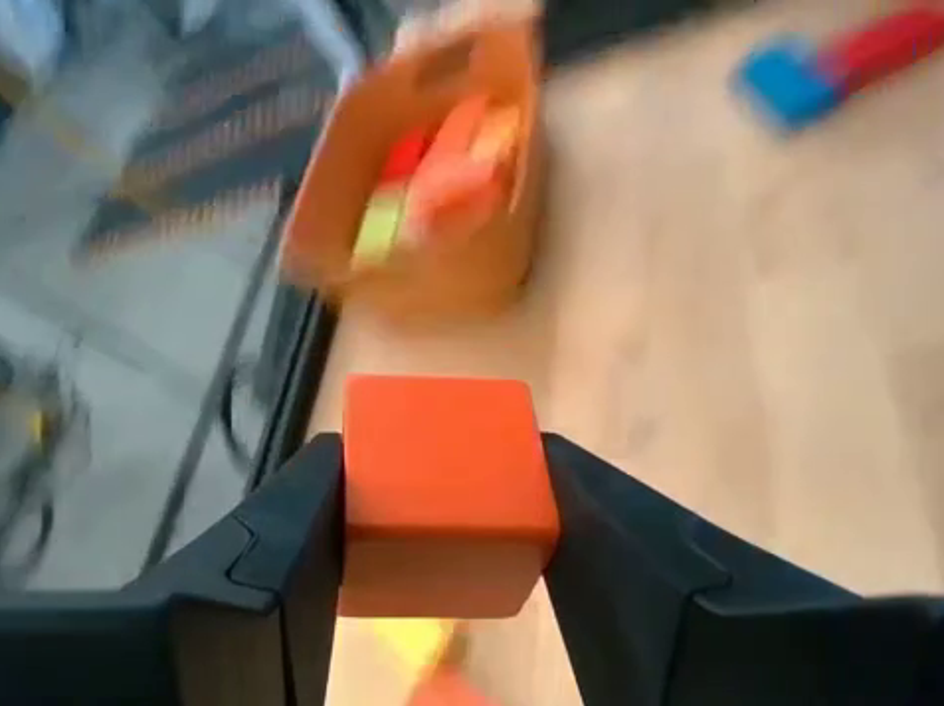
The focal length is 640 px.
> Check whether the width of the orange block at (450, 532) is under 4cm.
yes
